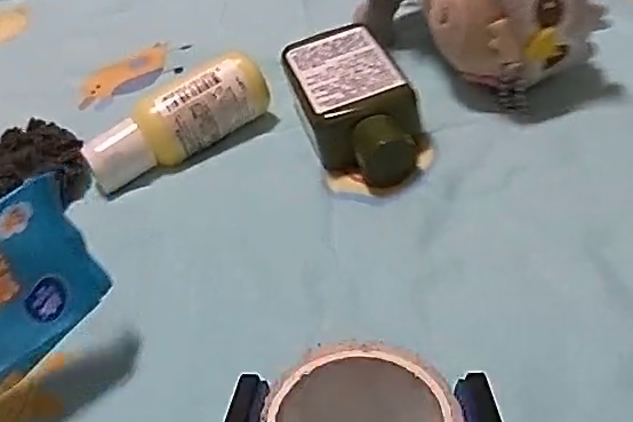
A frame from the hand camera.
Operator: Counting pixel columns from the left edge, does the white patterned tape roll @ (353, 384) sit in a higher-numbered column than the yellow bottle @ (214, 101)?
Robot: yes
Operator: Moving a pointer rightward across the image, is the white patterned tape roll reached after the yellow bottle @ (214, 101)?
Robot: yes
Operator: If the camera moved only as far as the white patterned tape roll is away, would it still fall short of the yellow bottle @ (214, 101)?
Robot: yes
Operator: A helper must lay a rope straight from the camera to one object. Which requires the shortest rope, the white patterned tape roll or the green bottle @ (359, 105)?
Robot: the white patterned tape roll
